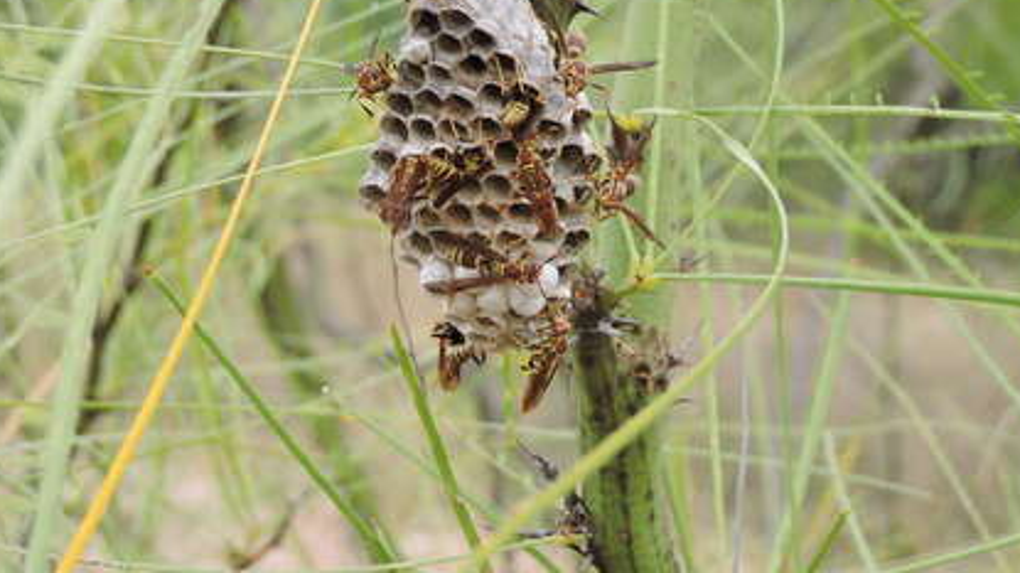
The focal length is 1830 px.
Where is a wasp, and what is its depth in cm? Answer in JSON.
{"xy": [623, 170], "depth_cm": 33.5}
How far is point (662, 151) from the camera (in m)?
0.368
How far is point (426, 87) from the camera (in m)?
0.308
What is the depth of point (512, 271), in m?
0.312
